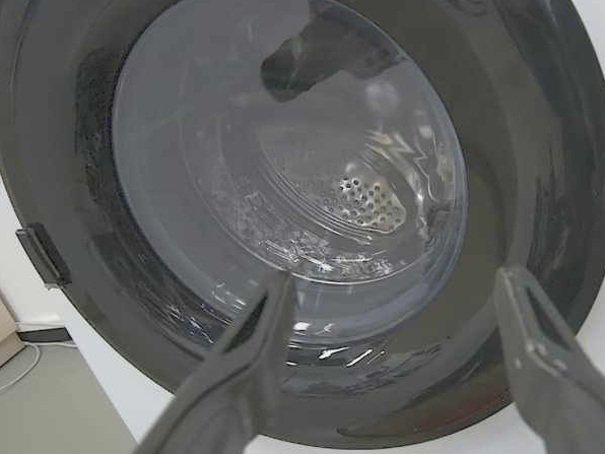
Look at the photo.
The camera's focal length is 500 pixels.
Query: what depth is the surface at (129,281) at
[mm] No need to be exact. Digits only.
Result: 473
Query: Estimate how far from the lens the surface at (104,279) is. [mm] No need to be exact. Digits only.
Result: 474
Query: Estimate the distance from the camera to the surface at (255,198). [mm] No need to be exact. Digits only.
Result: 442
